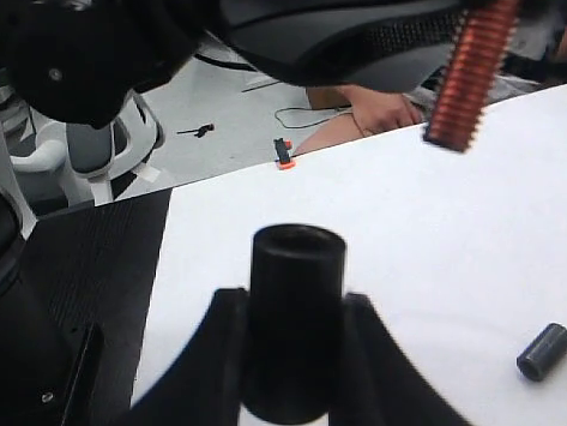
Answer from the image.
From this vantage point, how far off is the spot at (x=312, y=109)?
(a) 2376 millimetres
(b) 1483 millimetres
(a)
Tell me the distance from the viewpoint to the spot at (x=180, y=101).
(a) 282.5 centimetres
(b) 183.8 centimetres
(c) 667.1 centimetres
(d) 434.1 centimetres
(a)
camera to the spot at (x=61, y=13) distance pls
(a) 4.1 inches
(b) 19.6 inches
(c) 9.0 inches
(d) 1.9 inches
(c)
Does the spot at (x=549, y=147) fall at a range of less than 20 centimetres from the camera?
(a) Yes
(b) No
(b)
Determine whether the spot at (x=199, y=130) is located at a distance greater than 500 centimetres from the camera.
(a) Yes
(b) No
(b)
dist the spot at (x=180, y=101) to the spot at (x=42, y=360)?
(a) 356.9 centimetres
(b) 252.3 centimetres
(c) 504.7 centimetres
(b)
